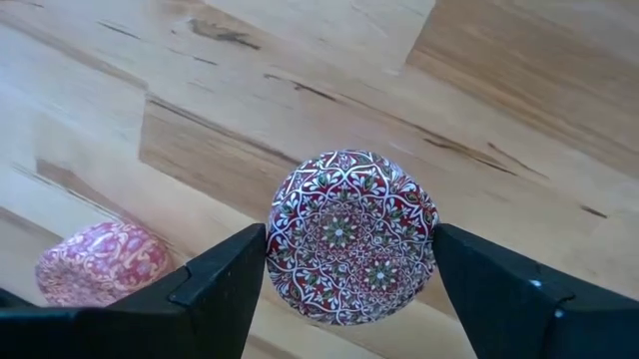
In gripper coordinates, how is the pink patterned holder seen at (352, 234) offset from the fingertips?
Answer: 2mm left, then 3mm up, then 4mm back.
